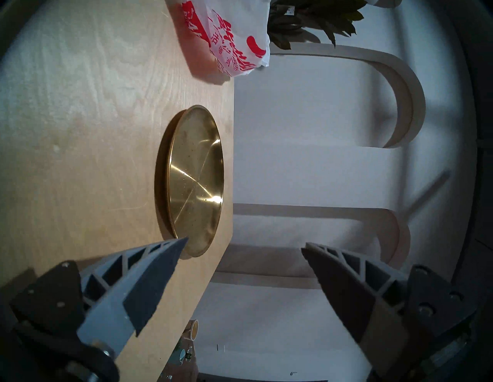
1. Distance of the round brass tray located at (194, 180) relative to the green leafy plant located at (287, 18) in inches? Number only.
62.2
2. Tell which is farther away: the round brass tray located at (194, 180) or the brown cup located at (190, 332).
brown cup
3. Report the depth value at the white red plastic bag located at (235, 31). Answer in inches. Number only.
8.6
